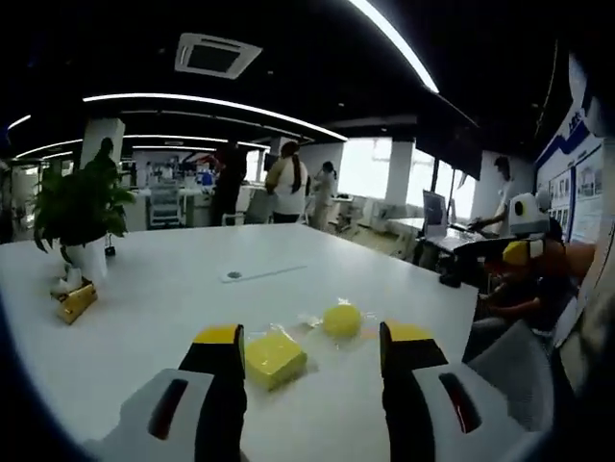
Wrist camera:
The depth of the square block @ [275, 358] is 25 cm.
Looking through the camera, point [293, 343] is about 29 cm away.
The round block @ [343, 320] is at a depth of 37 cm.
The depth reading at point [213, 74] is 191 cm.
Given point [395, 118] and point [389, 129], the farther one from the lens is point [389, 129].
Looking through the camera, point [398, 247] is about 371 cm away.
